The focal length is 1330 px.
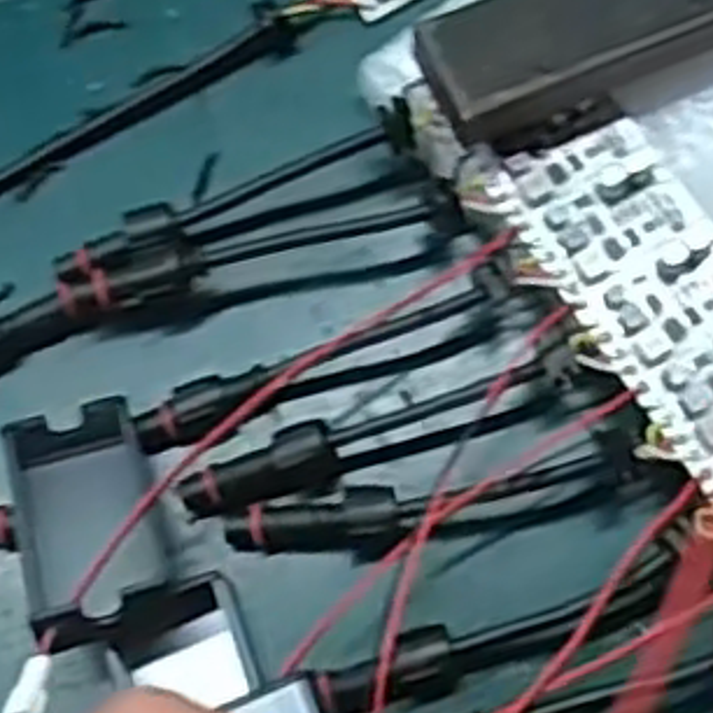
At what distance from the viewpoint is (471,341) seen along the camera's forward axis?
0.332 m

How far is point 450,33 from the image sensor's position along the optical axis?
30.4 centimetres

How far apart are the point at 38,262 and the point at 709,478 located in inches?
6.75

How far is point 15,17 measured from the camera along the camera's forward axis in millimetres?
355

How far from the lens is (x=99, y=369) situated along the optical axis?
0.329 metres

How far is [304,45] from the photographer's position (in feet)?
1.163

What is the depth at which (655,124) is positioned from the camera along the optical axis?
32.3 centimetres

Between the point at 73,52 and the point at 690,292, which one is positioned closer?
the point at 690,292

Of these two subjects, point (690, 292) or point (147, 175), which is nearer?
point (690, 292)

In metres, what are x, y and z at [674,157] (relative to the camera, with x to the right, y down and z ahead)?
(0.078, -0.049, 0.320)

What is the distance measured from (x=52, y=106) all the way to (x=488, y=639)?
175 mm

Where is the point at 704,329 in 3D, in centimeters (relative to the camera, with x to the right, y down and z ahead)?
(8.0, -0.6, 30.4)

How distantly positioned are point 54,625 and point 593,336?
0.438 feet

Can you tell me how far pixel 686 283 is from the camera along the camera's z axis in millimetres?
309

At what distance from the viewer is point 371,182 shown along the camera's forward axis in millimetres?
340

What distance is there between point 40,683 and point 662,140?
0.188 m

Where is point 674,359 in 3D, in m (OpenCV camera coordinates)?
(0.072, 0.001, 0.302)

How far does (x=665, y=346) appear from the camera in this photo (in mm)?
303

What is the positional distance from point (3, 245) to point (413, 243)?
10.5 cm

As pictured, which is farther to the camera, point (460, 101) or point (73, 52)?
point (73, 52)

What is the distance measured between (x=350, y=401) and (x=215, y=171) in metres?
0.070
